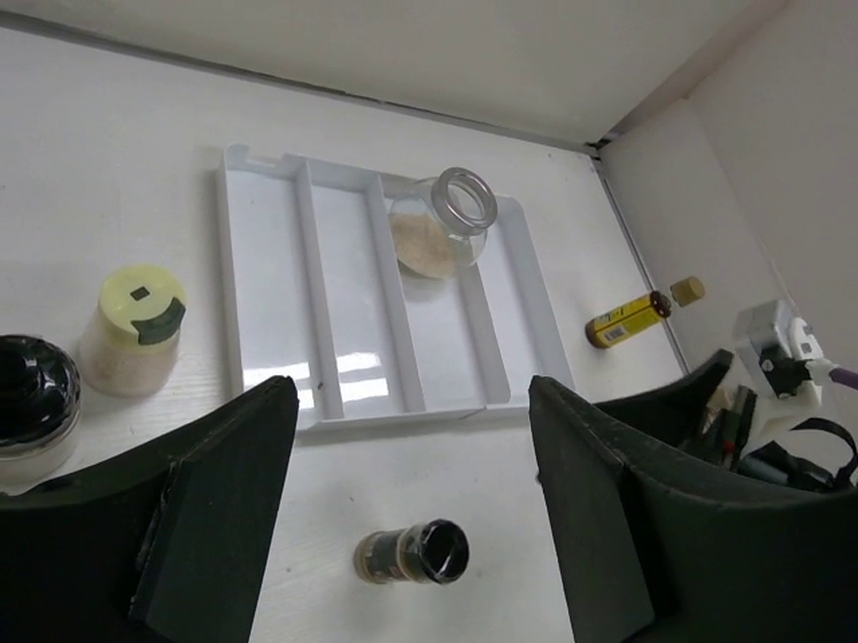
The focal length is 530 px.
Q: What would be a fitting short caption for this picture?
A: Jars around a white divided tray
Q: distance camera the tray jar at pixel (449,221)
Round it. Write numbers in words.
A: forty-nine centimetres
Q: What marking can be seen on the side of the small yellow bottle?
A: a barcode
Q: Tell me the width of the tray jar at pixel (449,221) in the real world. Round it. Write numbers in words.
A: eleven centimetres
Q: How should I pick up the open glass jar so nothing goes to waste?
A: Keep it upright to avoid spilling
